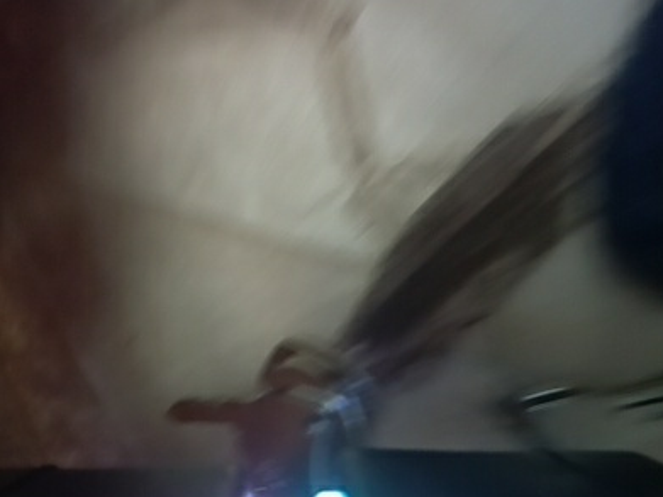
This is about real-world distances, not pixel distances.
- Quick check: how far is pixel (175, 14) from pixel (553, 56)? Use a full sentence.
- Pixel (175, 14) and pixel (553, 56) are 72 mm apart.
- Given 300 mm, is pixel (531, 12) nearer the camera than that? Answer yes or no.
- Yes
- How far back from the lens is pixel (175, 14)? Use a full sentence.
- The camera sees pixel (175, 14) at a depth of 112 mm.
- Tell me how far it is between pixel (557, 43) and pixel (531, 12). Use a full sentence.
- The distance of pixel (557, 43) from pixel (531, 12) is about 7 mm.
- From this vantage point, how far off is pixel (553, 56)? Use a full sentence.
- Seen from the camera, pixel (553, 56) lies at a depth of 106 mm.
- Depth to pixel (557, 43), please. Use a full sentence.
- From the lens, pixel (557, 43) is about 105 mm away.
